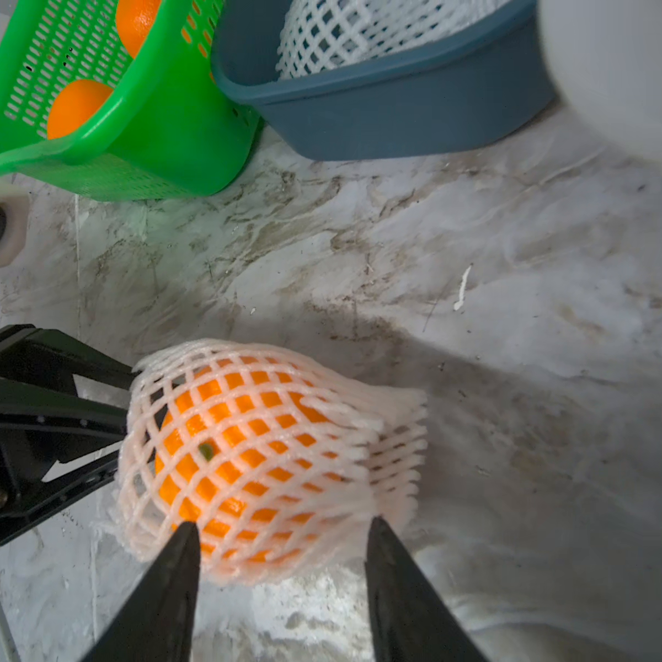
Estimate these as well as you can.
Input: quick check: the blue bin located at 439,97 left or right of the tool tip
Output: Pretty sure it's right.
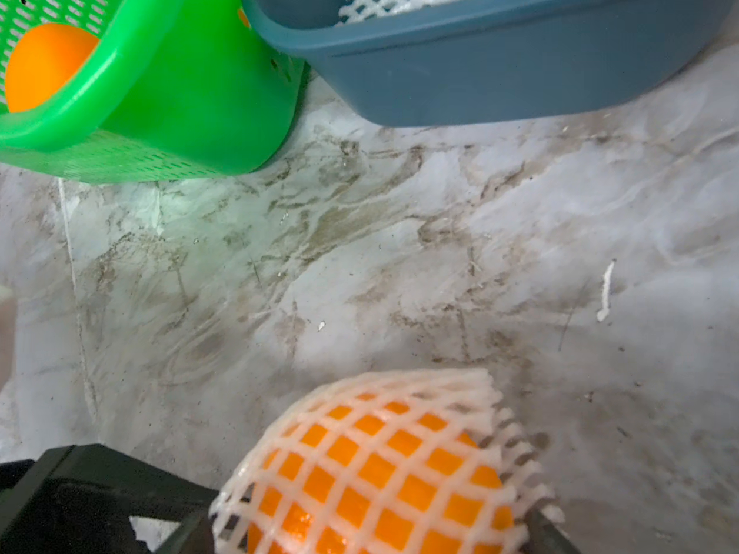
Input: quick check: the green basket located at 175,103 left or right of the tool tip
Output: Pretty sure it's left.
